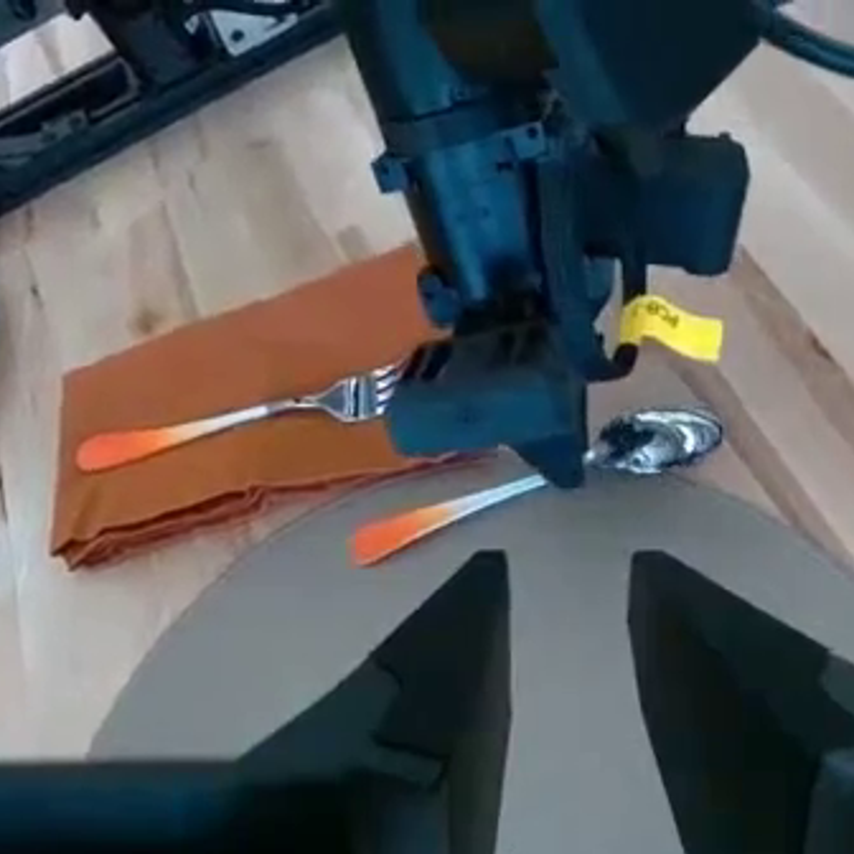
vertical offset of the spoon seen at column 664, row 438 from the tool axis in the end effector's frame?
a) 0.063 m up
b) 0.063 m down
b
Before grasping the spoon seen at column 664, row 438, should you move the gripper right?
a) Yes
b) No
a
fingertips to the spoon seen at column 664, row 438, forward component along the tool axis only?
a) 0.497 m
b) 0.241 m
b
